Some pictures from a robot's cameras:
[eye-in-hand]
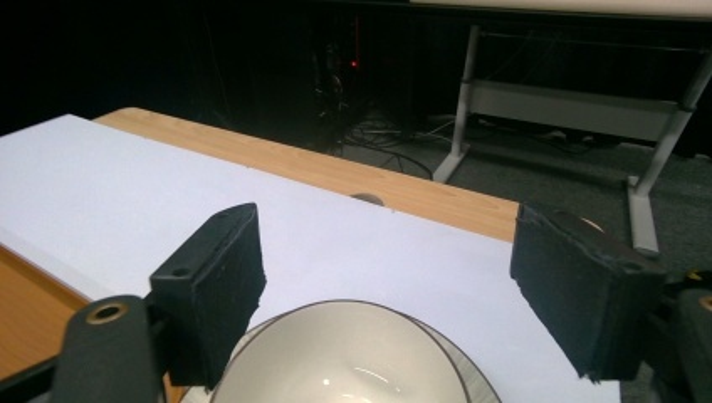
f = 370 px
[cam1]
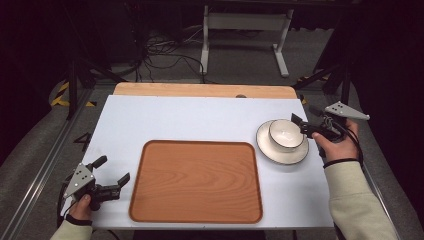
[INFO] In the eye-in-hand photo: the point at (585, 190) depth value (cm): 161.6
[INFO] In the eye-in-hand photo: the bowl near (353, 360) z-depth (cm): 20.7
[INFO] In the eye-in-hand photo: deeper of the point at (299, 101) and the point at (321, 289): point at (299, 101)
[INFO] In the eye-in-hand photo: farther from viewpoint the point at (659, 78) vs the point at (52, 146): point at (659, 78)
